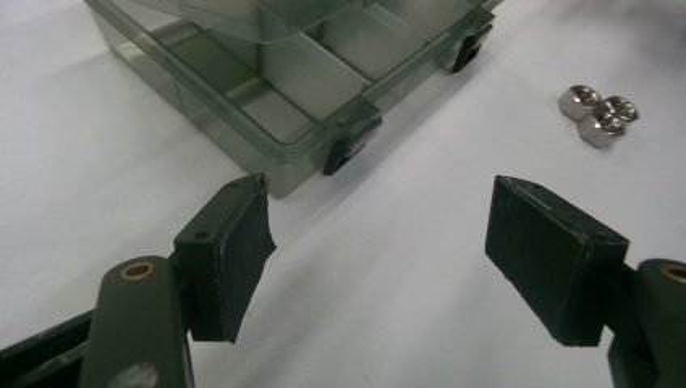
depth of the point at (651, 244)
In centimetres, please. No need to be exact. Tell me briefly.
Estimated at 19 centimeters.
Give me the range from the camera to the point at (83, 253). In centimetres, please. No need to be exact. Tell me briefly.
Estimated at 13 centimeters.
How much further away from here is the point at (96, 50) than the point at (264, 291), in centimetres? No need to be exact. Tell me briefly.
4 centimeters, approximately.
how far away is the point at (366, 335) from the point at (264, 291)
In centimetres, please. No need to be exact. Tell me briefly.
I'd say 4 centimeters.
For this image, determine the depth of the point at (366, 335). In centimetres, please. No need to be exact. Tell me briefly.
It's about 14 centimeters away.
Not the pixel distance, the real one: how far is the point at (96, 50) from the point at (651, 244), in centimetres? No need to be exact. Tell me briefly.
~31 centimeters
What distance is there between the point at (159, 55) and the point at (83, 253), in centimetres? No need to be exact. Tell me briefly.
8 centimeters
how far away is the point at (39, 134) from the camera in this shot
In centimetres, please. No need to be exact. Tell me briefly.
Estimated at 15 centimeters.
